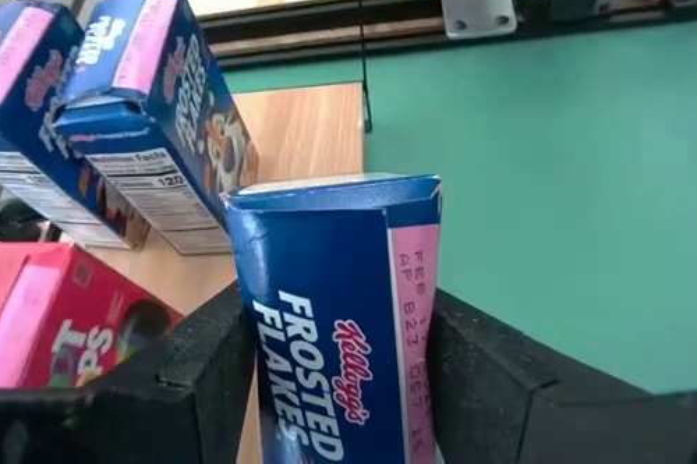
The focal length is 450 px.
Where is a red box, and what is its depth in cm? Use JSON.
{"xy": [42, 318], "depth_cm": 12.5}
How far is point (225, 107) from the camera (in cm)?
23.3
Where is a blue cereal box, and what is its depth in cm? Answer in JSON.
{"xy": [151, 120], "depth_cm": 16.3}
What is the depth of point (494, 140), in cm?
30.7
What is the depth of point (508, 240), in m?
0.27
